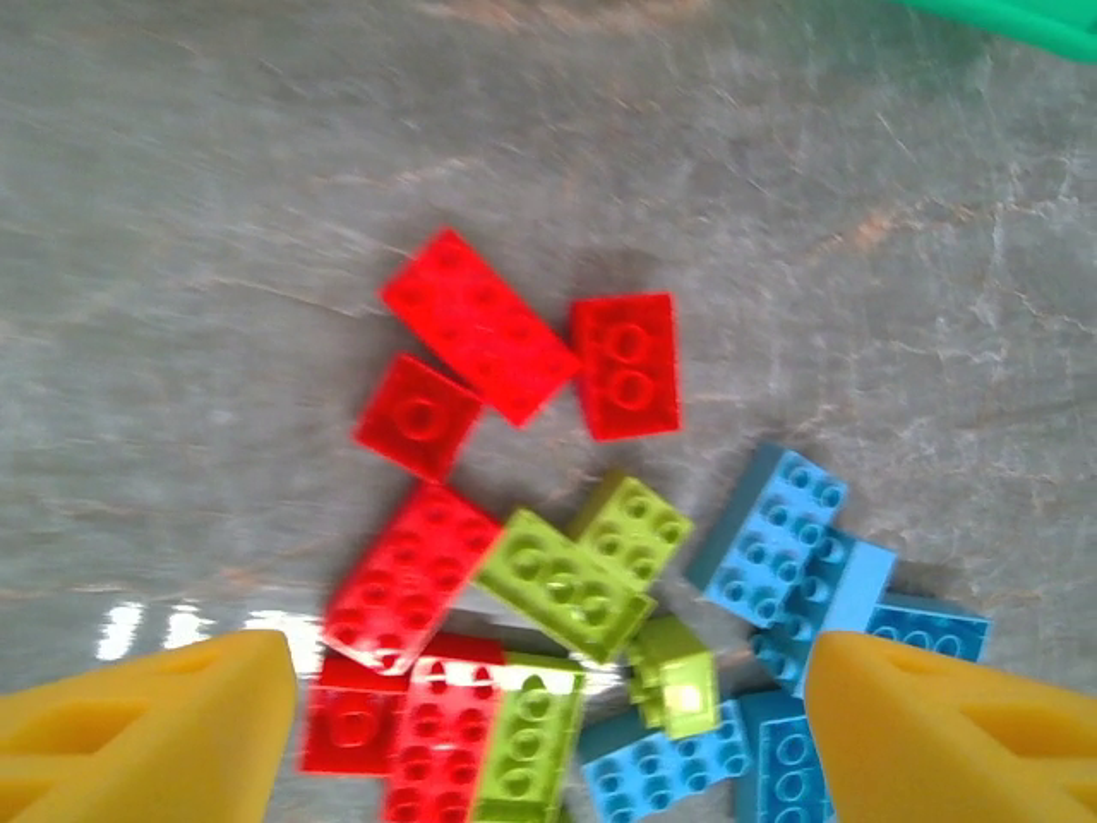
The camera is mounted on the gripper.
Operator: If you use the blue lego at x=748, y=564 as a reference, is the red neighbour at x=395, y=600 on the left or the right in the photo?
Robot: Left.
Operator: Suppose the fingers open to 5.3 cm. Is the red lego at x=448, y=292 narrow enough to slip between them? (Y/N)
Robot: Y.
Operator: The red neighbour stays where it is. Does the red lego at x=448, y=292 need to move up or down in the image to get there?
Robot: Down.
